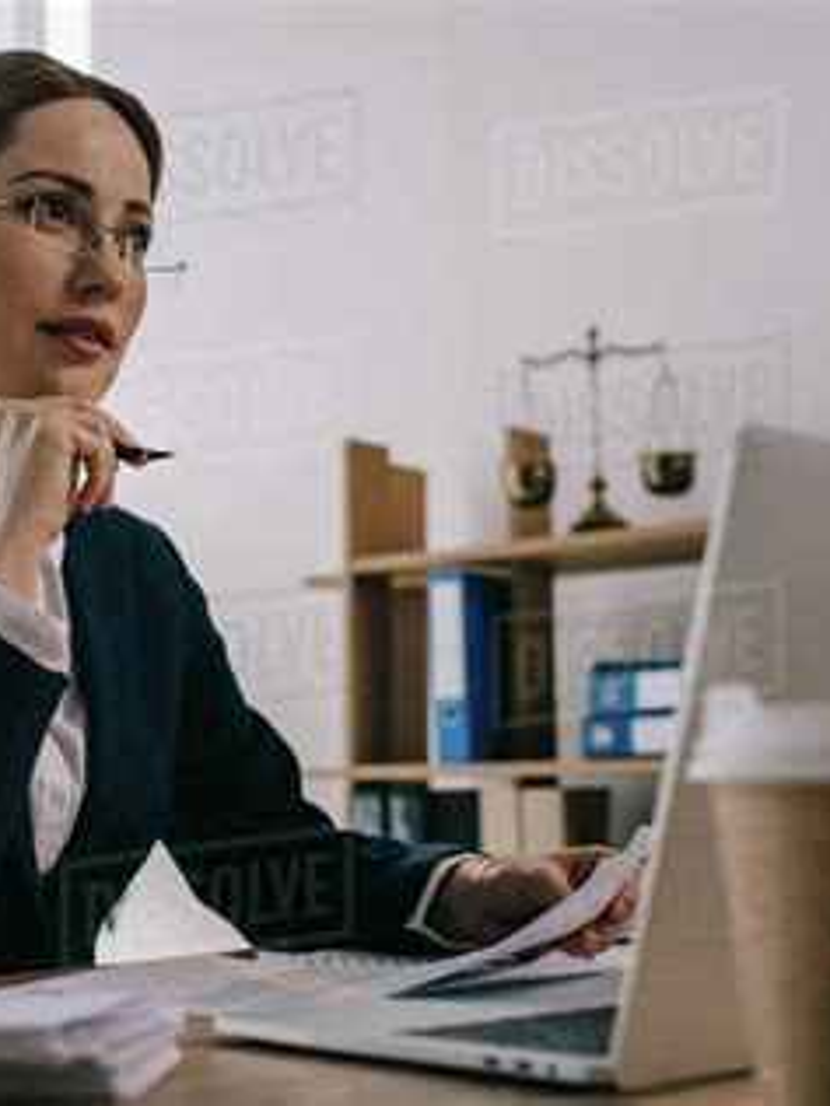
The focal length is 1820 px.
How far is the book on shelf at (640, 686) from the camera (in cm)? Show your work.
Endpoints: (587, 686), (681, 686)
Real span: about 16.0 cm
Apparent span = 681 - 587 = 94 px
Depth = focal length * real span / apparent span = 1820 * 16.0 / 94 = 309.8 cm
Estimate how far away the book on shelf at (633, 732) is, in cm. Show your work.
Endpoints: (580, 735), (671, 732)
Real span: about 15.4 cm
Apparent span = sqrt((671 - 580)^2 + (735 - 732)^2) = 91 px
Depth = focal length * real span / apparent span = 1820 * 15.4 / 91 = 308.0 cm
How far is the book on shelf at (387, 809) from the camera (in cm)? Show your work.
Endpoints: (347, 811), (426, 811)
Real span: about 14.8 cm
Apparent span = 426 - 347 = 79 px
Depth = focal length * real span / apparent span = 1820 * 14.8 / 79 = 341.0 cm
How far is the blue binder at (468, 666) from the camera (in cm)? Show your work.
Endpoints: (466, 569), (466, 764)
Real span: about 34.7 cm
Apparent span = 764 - 569 = 195 px
Depth = focal length * real span / apparent span = 1820 * 34.7 / 195 = 323.9 cm
